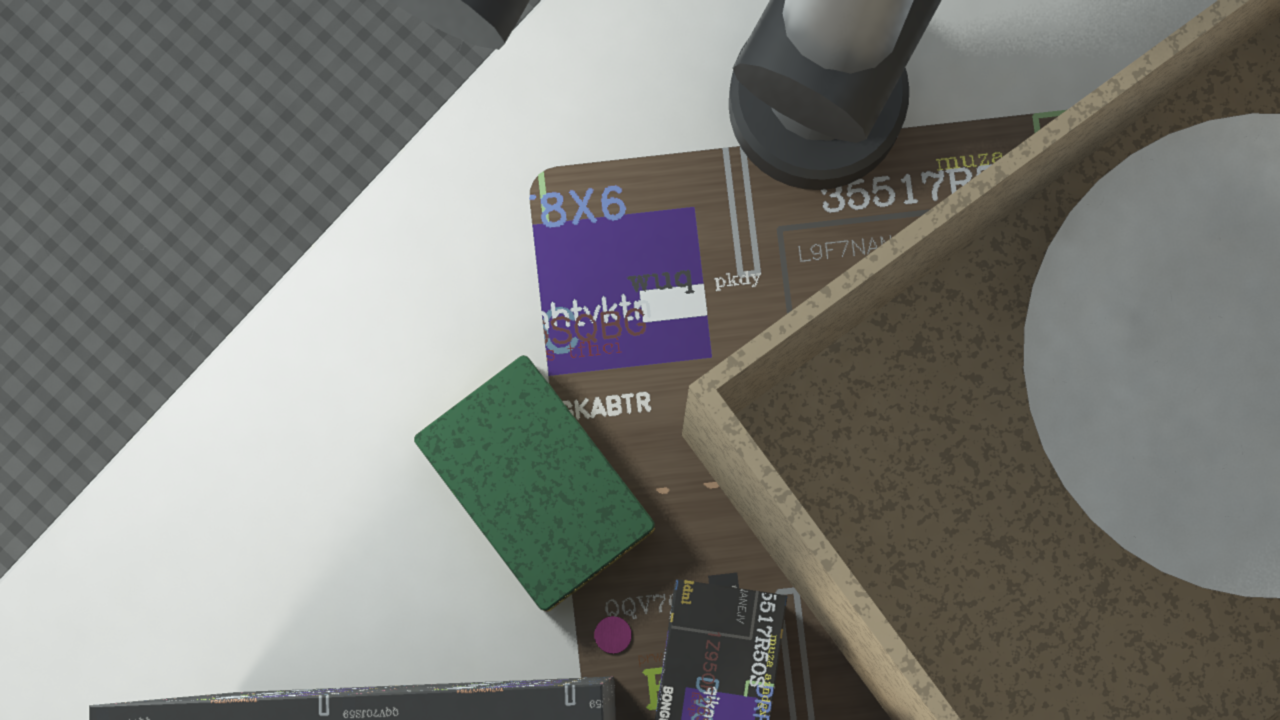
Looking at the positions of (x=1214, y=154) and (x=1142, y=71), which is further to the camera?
(x=1214, y=154)

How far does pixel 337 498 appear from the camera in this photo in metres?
1.181

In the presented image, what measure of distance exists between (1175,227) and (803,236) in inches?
7.66

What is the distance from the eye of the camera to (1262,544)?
3.550ft

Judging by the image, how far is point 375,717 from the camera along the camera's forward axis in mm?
862

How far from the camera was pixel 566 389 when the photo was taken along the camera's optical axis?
1.187m

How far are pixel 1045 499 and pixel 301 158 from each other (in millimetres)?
980

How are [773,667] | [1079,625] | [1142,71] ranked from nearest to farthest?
[1142,71] < [773,667] < [1079,625]

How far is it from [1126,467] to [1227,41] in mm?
215

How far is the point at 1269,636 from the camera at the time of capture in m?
1.167

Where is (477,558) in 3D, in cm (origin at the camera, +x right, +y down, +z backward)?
(-8.3, 10.2, -117.7)

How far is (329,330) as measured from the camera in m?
1.192

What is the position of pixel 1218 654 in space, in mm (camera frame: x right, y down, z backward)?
(294, 150, -1166)

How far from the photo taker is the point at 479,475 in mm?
1151

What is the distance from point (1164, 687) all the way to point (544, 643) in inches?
12.44

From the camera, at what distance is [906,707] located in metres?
1.039

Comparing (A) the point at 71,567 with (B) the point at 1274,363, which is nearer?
(B) the point at 1274,363
